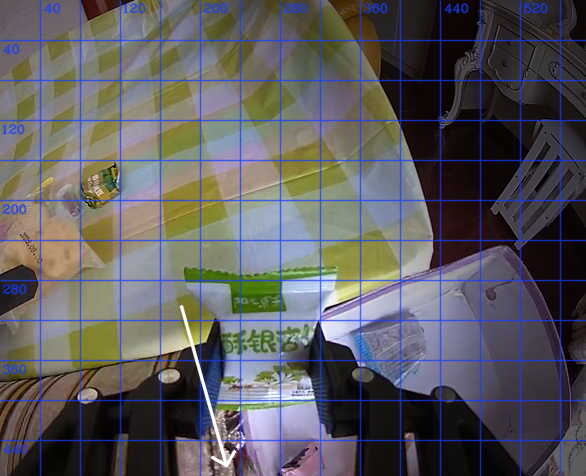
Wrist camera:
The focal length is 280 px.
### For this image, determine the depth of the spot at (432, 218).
About 97.6 centimetres.

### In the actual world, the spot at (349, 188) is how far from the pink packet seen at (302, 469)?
About 26.5 centimetres.

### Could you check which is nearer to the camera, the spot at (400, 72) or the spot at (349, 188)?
The spot at (349, 188).

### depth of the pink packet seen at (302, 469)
About 19.2 centimetres.

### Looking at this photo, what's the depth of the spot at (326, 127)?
About 26.2 centimetres.

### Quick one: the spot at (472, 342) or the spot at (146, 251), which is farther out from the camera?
The spot at (472, 342).

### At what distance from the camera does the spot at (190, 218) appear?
About 23.2 centimetres.

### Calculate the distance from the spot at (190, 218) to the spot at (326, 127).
About 15.7 centimetres.

